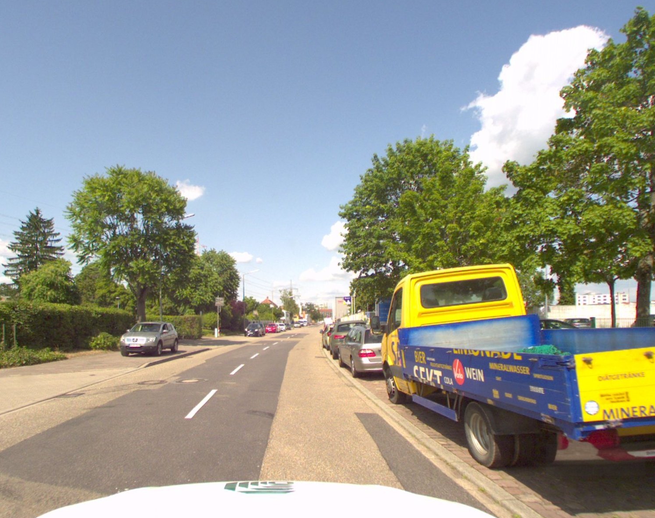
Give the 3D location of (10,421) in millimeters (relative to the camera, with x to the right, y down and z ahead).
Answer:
(-5336, 2661, 6118)

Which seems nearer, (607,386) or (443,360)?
(607,386)

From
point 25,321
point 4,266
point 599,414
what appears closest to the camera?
point 599,414

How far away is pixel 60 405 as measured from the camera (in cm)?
750

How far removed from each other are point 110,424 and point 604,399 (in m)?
6.09

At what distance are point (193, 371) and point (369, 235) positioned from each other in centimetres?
1634

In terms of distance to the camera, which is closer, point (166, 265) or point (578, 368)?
point (578, 368)

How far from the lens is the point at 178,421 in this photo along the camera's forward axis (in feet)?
20.3

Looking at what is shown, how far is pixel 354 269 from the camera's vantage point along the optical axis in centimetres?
2836

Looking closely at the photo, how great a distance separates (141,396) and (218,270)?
46308 millimetres

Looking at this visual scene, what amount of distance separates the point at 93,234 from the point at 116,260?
7.55 ft

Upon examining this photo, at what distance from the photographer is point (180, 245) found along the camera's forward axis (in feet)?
87.4

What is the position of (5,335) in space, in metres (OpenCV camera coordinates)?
(-12.75, 2.86, 14.76)

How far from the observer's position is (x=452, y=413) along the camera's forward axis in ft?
17.4

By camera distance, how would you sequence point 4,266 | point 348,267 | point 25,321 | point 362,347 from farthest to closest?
point 4,266 → point 348,267 → point 25,321 → point 362,347

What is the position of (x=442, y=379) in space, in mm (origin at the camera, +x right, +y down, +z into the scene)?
(1323, 1431, 5256)

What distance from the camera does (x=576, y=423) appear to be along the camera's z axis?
10.4 ft

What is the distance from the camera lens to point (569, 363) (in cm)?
321

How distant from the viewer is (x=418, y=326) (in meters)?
7.18

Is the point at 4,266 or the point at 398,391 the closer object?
the point at 398,391

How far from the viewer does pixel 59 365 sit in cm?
1390

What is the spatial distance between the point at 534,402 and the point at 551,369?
0.37m

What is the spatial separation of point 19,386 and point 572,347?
11.9 metres
